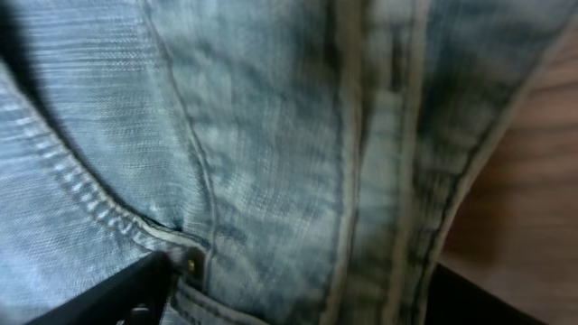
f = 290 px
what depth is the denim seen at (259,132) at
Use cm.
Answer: 9.6
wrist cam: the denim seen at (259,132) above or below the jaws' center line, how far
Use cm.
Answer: up: 4.0
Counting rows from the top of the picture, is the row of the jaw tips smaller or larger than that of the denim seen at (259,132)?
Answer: larger
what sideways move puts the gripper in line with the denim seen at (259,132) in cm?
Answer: left: 0.9
